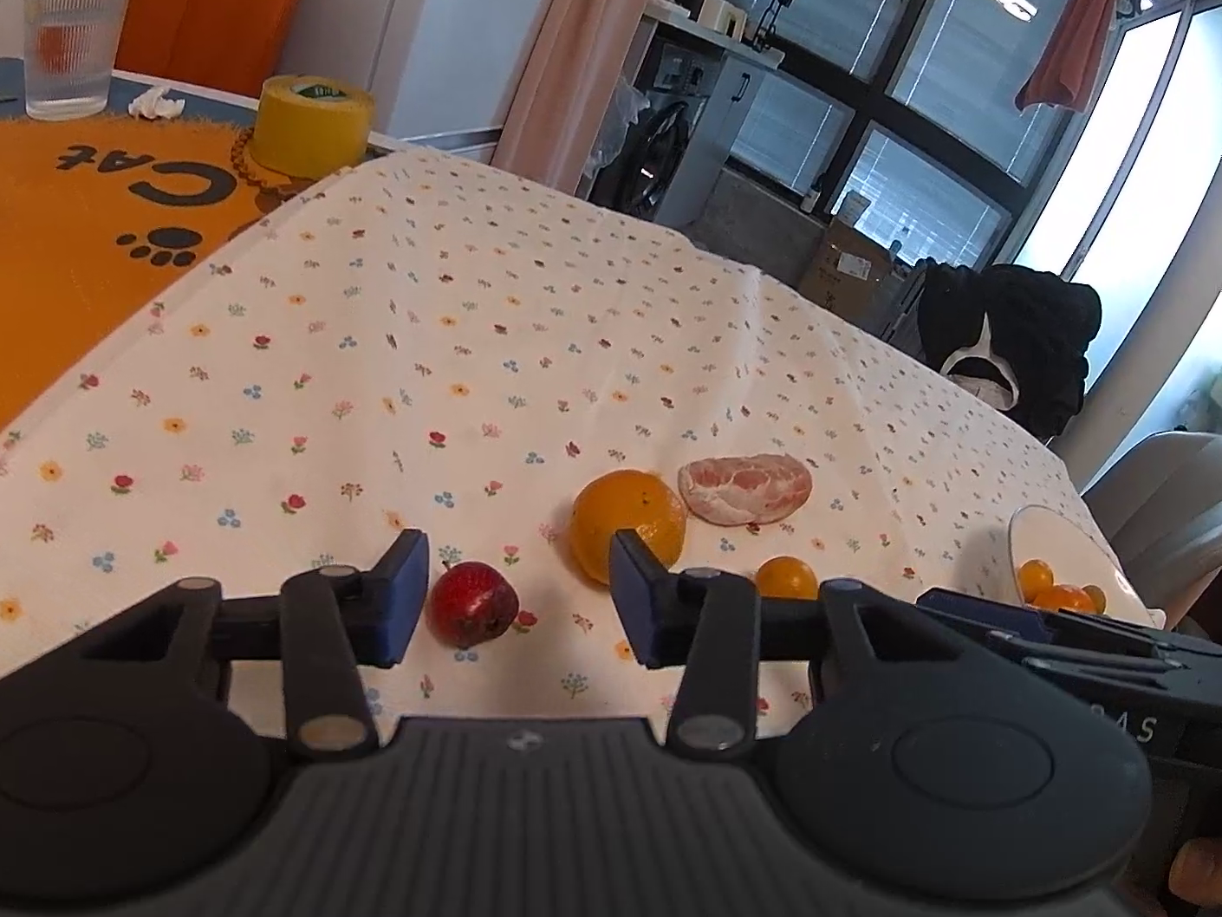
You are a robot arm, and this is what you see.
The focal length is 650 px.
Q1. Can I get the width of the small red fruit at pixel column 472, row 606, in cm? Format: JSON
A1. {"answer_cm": 2.6}

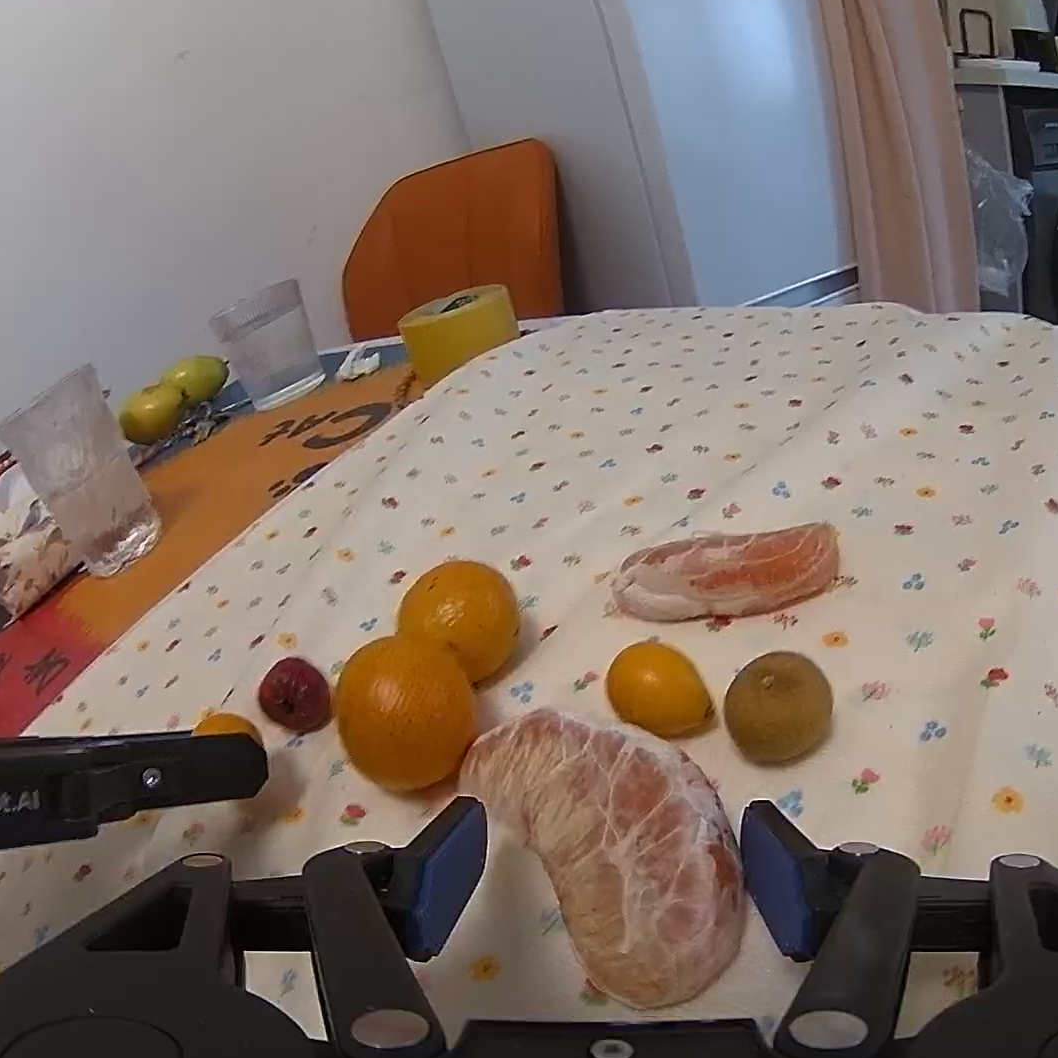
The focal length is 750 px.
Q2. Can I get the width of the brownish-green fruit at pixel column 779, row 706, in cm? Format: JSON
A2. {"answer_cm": 2.7}

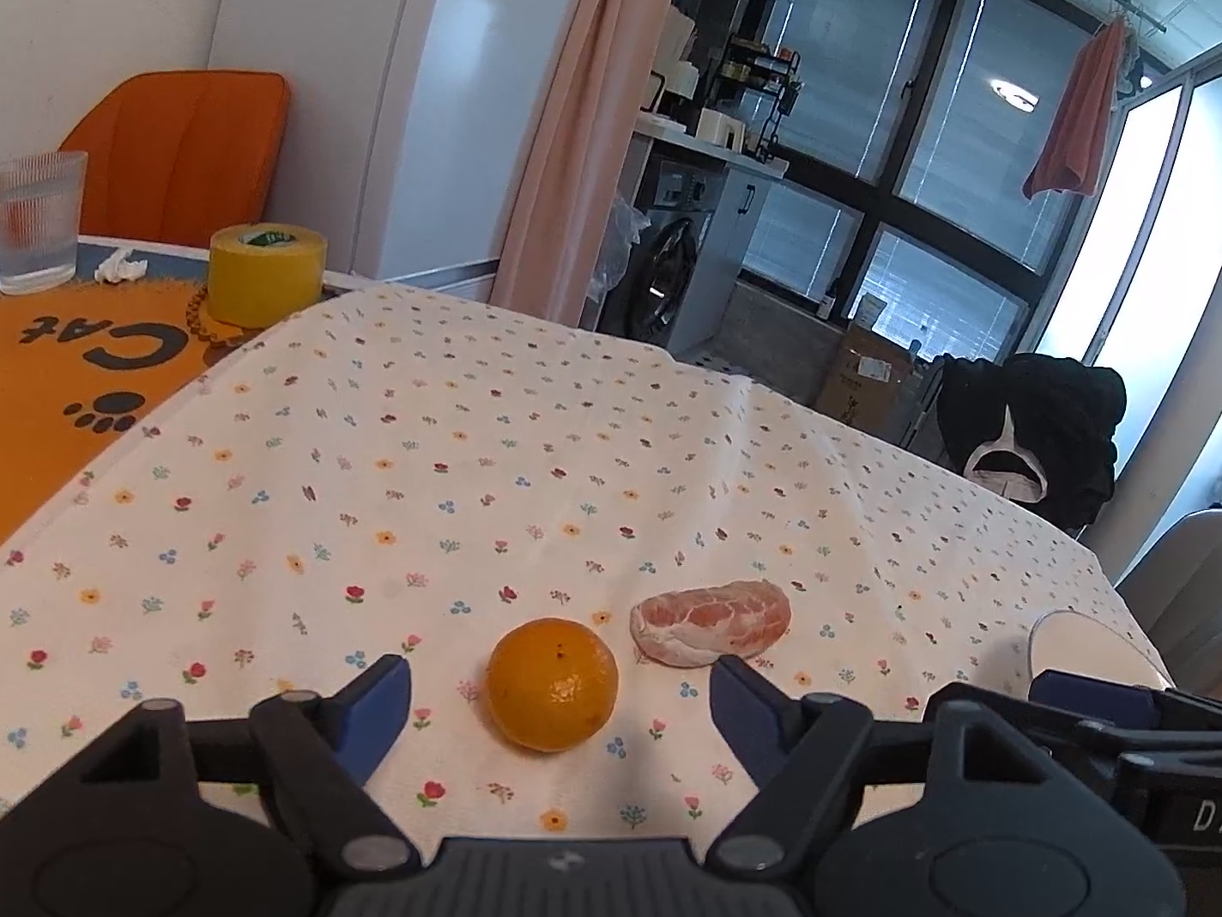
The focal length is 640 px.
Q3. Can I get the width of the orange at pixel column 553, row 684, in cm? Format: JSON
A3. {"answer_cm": 4.1}

